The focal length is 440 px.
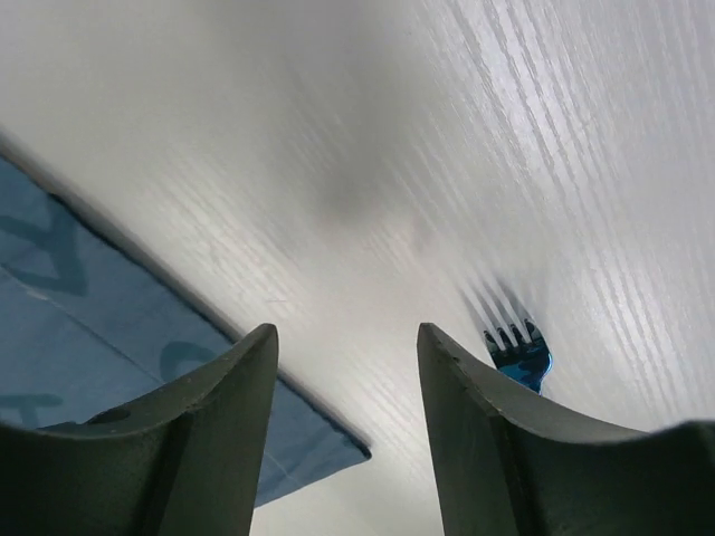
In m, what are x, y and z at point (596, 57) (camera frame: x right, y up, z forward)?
(0.071, 0.064, 0.128)

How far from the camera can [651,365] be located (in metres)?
0.194

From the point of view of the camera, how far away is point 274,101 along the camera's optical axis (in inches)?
5.52

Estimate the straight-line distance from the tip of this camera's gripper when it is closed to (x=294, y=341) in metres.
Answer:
0.055

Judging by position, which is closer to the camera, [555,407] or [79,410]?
[555,407]

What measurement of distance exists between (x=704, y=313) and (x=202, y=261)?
20.5 centimetres

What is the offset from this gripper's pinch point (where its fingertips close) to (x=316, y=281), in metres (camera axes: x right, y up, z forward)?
(-0.013, 0.016, 0.029)

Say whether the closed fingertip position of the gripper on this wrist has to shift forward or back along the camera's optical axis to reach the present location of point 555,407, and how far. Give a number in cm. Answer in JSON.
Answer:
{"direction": "back", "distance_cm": 6.7}

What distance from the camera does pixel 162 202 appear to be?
16.2 cm

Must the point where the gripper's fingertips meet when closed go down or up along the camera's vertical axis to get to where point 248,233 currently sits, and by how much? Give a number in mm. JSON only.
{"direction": "up", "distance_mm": 35}

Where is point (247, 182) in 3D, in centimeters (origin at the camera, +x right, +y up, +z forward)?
(-3.9, 3.2, 15.6)

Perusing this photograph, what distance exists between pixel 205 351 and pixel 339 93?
13.0cm

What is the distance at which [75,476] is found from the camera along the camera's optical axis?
0.046 metres

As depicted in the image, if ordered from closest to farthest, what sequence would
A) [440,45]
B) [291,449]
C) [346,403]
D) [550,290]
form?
1. [440,45]
2. [550,290]
3. [346,403]
4. [291,449]

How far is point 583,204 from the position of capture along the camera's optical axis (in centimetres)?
15.4

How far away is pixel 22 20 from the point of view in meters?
0.131

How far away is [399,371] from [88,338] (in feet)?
0.476

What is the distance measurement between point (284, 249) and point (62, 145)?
85 millimetres

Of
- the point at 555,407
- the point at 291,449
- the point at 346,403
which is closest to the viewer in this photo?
the point at 555,407

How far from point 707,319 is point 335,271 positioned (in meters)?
0.155

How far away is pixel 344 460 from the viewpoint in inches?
9.50

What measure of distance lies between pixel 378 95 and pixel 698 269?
13.9 cm

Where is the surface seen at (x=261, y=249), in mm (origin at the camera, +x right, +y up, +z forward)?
(-37, 9, 171)

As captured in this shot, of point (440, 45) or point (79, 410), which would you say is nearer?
point (440, 45)

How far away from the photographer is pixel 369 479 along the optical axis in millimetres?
254

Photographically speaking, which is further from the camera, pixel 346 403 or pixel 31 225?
pixel 346 403

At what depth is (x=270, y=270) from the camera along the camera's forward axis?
0.579 feet
